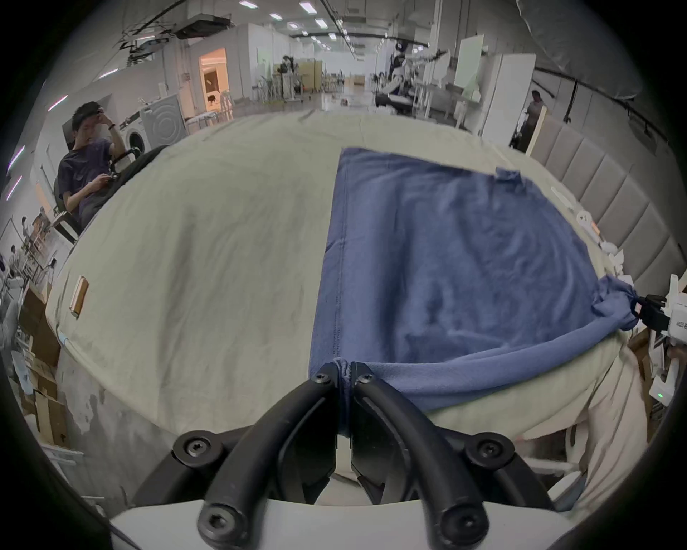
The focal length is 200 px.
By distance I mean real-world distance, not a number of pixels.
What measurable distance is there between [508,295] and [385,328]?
0.163 metres

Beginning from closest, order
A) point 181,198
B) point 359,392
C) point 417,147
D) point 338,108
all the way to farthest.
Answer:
point 359,392, point 181,198, point 417,147, point 338,108

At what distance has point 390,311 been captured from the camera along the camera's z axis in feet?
0.575

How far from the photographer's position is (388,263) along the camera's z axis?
20.5 centimetres

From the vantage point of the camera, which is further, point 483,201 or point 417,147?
point 417,147

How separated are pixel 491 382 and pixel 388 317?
108mm

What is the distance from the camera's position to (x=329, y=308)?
0.178 m

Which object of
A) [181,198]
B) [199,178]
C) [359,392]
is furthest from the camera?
[199,178]

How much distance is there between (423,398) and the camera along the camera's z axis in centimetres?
12.3

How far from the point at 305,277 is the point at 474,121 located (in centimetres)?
434.0

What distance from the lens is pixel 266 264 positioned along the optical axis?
207mm

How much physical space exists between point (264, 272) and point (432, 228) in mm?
212

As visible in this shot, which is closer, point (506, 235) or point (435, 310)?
point (435, 310)

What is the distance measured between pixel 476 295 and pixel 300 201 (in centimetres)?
25.5

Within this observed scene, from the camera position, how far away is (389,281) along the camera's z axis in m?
0.193

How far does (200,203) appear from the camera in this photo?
10.82 inches

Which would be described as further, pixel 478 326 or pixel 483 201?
pixel 483 201

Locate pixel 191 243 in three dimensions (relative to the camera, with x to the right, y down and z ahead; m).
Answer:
(-0.203, -0.044, 0.221)

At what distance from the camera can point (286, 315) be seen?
176 millimetres

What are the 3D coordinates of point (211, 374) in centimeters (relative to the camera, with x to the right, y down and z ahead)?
(-11.4, 8.5, 13.9)

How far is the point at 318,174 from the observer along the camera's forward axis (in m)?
0.319

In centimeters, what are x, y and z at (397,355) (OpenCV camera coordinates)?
(4.2, 6.2, 14.9)

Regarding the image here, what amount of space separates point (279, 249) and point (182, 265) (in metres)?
0.129
